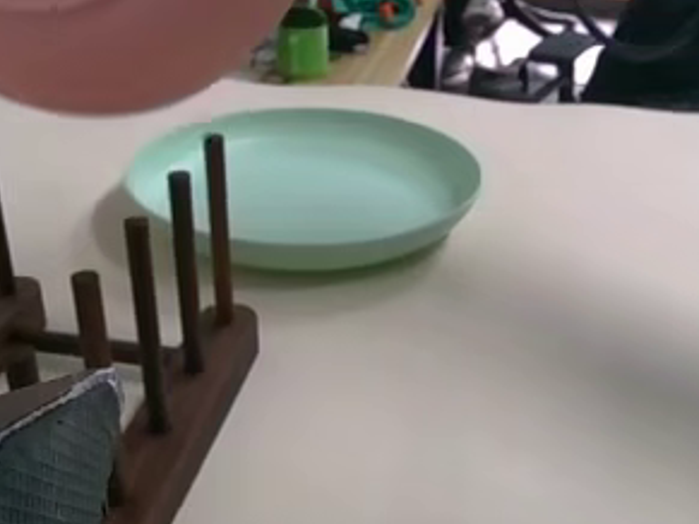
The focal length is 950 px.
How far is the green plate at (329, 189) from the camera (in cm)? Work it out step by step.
Real size ~ 18.5 cm
Opposite edges: (128, 189), (476, 189)
Size in the image = 476 - 128 = 348 px
Depth = focal length * real size / size in the image = 950 * 18.5 / 348 = 50.5 cm
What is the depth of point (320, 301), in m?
0.435
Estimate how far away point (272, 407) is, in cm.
36.4
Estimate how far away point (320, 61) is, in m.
1.138
